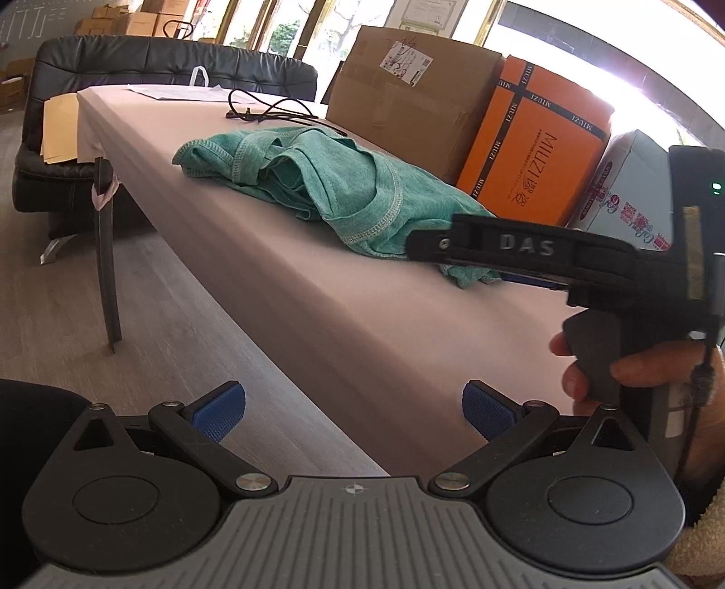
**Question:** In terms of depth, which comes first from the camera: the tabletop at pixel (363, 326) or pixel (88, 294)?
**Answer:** the tabletop at pixel (363, 326)

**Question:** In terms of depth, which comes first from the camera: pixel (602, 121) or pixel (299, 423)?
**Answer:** pixel (602, 121)

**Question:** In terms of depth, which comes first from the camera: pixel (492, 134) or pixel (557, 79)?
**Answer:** pixel (557, 79)

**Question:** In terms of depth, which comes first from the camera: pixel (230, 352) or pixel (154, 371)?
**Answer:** pixel (154, 371)

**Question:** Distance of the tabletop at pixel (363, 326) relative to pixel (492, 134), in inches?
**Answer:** 20.0 inches

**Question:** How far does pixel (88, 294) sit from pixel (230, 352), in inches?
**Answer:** 23.1 inches

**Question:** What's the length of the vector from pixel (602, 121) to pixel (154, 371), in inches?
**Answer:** 46.7 inches

